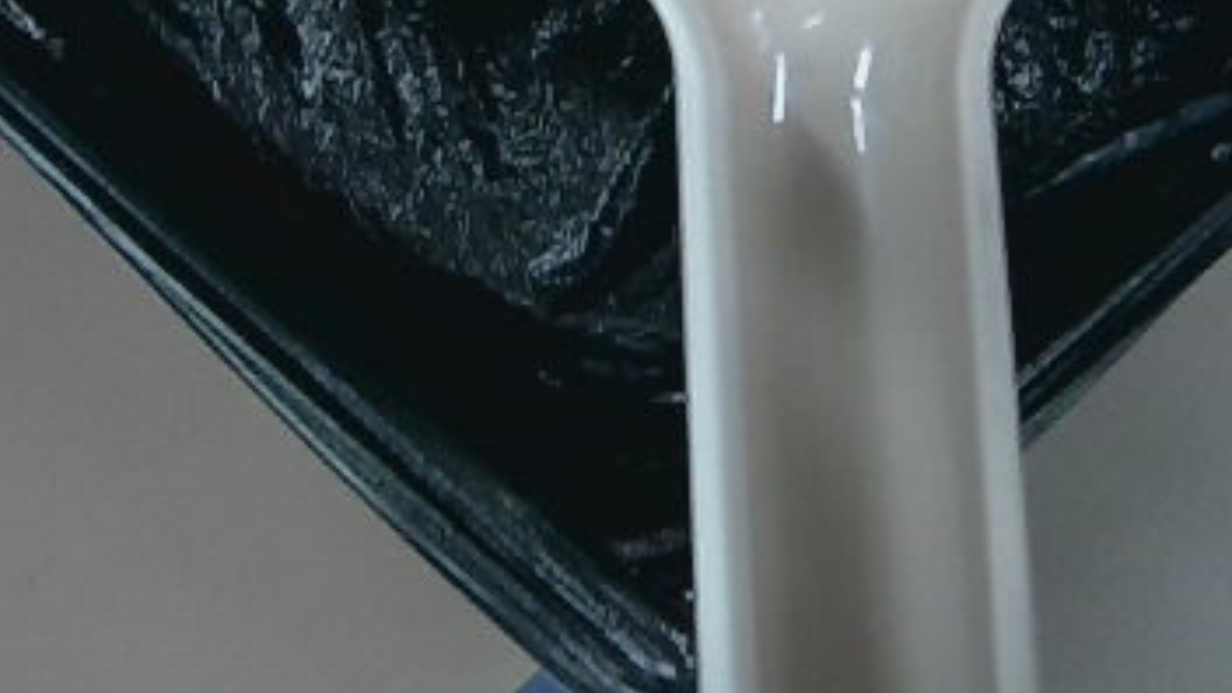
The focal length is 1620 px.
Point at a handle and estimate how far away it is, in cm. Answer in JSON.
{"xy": [862, 572], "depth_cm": 15.0}
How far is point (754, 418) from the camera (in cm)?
15.1
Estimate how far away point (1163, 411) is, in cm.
40.7
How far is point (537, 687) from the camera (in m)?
0.406
